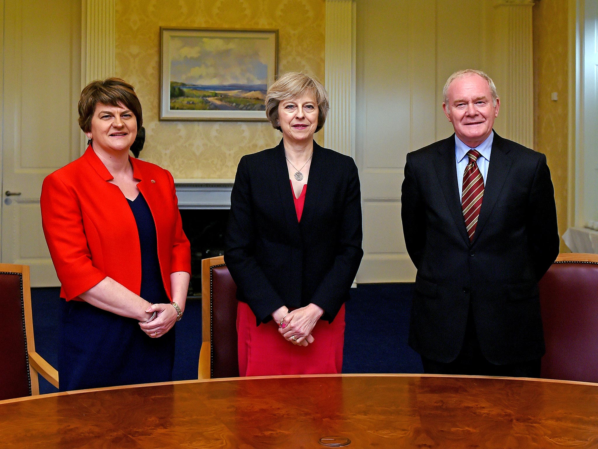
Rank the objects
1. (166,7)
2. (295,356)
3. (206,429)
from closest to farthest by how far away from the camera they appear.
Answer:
1. (206,429)
2. (295,356)
3. (166,7)

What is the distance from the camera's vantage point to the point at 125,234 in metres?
1.75

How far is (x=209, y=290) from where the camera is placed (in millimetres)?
2098

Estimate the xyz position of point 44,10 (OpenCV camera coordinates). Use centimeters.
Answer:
(-268, -225, 597)

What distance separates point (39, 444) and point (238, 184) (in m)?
1.11

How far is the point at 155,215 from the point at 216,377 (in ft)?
2.07

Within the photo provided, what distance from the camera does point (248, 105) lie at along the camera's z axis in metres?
6.08

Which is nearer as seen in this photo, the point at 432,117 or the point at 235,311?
the point at 235,311

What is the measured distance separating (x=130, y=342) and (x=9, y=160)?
4.98 m

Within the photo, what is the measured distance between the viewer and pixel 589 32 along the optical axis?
5031mm

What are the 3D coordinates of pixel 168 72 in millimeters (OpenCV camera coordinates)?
(-1367, -1600, 5957)

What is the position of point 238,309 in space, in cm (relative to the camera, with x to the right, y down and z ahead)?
(-22, 30, 201)

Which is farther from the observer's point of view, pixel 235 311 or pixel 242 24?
pixel 242 24

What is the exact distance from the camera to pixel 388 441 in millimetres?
1093

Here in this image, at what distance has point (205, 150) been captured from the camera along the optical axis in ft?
20.1

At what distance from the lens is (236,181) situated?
199cm

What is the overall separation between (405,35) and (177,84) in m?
2.61

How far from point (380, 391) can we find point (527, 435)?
354mm

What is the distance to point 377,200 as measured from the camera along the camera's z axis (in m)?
6.46

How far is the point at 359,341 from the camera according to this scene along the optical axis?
4.27 metres

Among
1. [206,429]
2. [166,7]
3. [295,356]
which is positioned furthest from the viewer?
[166,7]

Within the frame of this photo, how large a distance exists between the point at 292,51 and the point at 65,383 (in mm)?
5056

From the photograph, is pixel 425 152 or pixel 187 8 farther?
pixel 187 8
